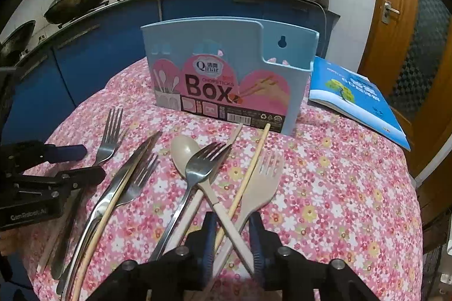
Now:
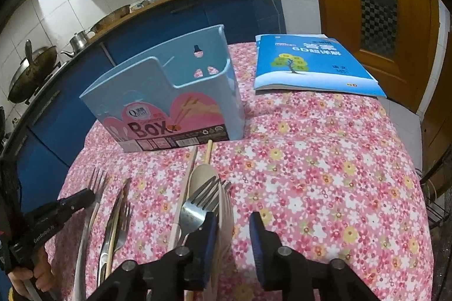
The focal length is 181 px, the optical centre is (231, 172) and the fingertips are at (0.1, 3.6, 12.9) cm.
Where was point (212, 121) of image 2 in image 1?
[275, 108]
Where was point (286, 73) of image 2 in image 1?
[338, 97]
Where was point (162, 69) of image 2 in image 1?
[260, 38]
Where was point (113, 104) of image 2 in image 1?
[180, 48]
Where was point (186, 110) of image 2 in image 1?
[260, 87]
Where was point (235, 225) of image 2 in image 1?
[280, 213]
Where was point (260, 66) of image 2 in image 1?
[314, 81]
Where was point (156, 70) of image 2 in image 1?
[253, 36]
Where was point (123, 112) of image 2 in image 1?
[188, 60]
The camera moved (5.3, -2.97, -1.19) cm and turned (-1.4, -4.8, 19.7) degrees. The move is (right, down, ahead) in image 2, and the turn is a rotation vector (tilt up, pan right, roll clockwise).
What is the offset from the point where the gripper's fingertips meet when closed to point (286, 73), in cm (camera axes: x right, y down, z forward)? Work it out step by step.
Same point in image 1: (338, 97)
Lens distortion: too large to triangulate
Estimated depth ≈ 21.7 cm
Right of the camera ≈ 7.7 cm
Down from the camera ≈ -13.9 cm
Offset = (right, down, depth) − fingertips = (7.7, -13.9, 21.7) − (0.1, 3.6, 12.9) = (7.6, -17.5, 8.8) cm
Would closing now pinch that exact spot? no
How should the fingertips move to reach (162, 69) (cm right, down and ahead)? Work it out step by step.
Same point in image 1: (260, 38)
Lens distortion: too large to triangulate
Estimated depth ≈ 12.5 cm
Right of the camera ≈ -5.8 cm
Down from the camera ≈ -8.6 cm
Offset = (right, down, depth) − fingertips = (-5.8, -8.6, 12.5) − (0.1, 3.6, 12.9) = (-5.9, -12.2, -0.4) cm
Would closing now pinch that exact spot? no
